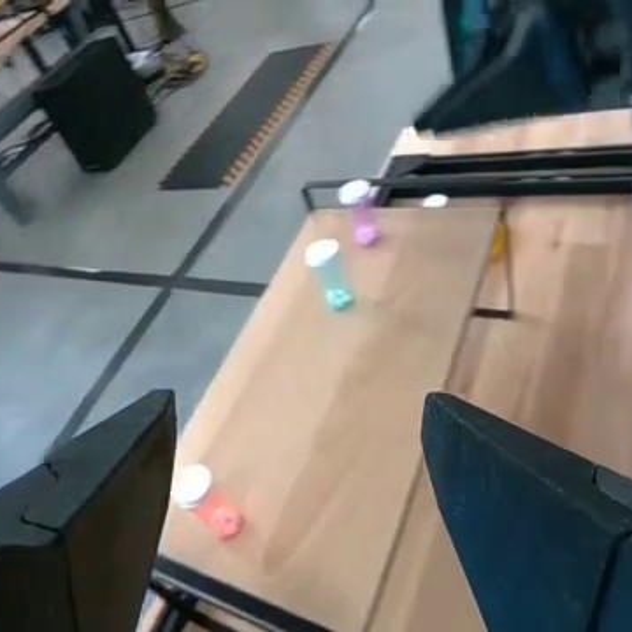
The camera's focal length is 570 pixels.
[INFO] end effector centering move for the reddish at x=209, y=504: Left 4.2 cm, down 18.4 cm
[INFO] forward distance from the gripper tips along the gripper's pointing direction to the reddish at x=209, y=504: 21.0 cm
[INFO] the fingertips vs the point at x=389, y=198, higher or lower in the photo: Lower
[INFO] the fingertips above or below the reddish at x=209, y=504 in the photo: Above
